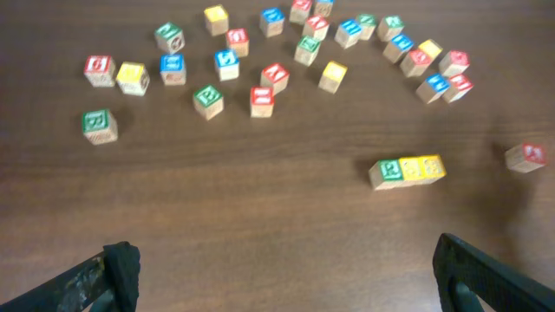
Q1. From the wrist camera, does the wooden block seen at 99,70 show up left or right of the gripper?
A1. Going by the photo, left.

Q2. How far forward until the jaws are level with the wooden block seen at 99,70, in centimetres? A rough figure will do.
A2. Roughly 33 centimetres.

